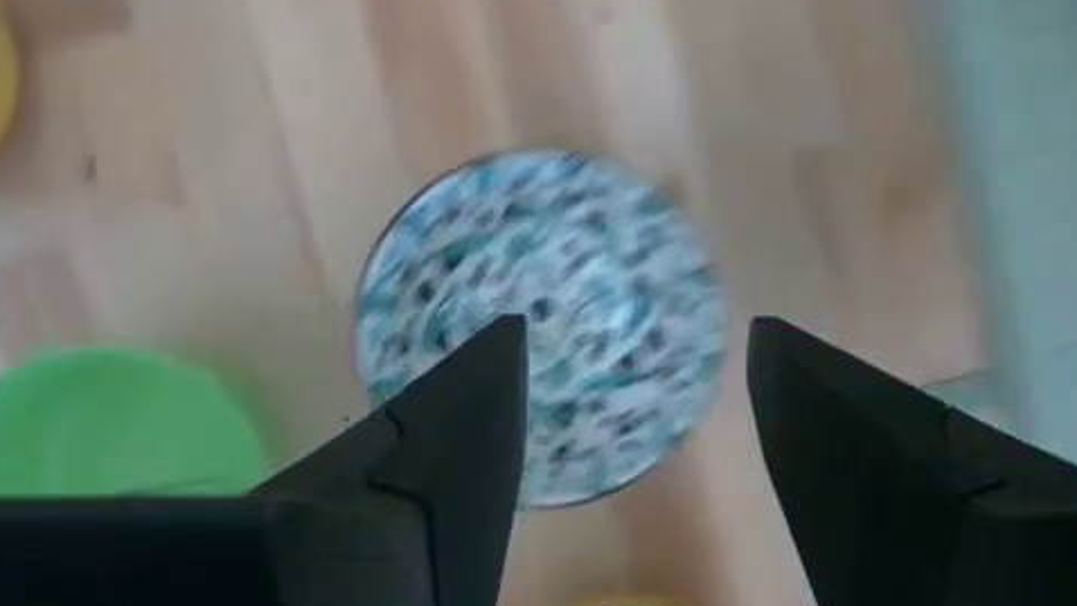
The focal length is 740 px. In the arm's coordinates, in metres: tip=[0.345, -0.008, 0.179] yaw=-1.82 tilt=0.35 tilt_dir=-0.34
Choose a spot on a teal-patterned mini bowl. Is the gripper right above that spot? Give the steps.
Teal-patterned mini bowl: at (544, 237)
Going straight down, the gripper lands at: (583, 269)
Gap right in the image ~ -0.014 m
Gap up in the image ~ 0.012 m
Image right, in the arm's axes = (cos(yaw), sin(yaw)) = (cos(-1.82), sin(-1.82)) = (-0.247, -0.969)
Image up, in the arm's axes = (-sin(yaw), cos(yaw)) = (0.969, -0.247)
Move = gap right * image right + gap up * image up = -0.014 * (-0.247, -0.969) + 0.012 * (0.969, -0.247) = (0.015, 0.011) m
Goal = tip + move = (0.345, -0.008) + (0.015, 0.011) = (0.360, 0.003) m
Length of the move = sqrt(0.015**2 + 0.011**2) = 0.019 m
Lined up (within 0.02 m)? 0.019 < 0.02, so yes
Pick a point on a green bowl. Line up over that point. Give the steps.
Green bowl: at (107, 420)
Going straight down, the gripper lands at: (583, 269)
Gap right in the image ~ -0.188 m
Gap up in the image ~ -0.063 m
Image right, in the arm's axes = (cos(yaw), sin(yaw)) = (cos(-1.82), sin(-1.82)) = (-0.247, -0.969)
Image up, in the arm's axes = (-sin(yaw), cos(yaw)) = (0.969, -0.247)
Move = gap right * image right + gap up * image up = -0.188 * (-0.247, -0.969) + (-0.063) * (0.969, -0.247) = (-0.015, 0.198) m
Goal = tip + move = (0.345, -0.008) + (-0.015, 0.198) = (0.330, 0.190) m
Length of the move = sqrt((-0.015)**2 + 0.198**2) = 0.199 m
Lined up to begin with (within 0.02 m)? 0.199 >= 0.02, so no
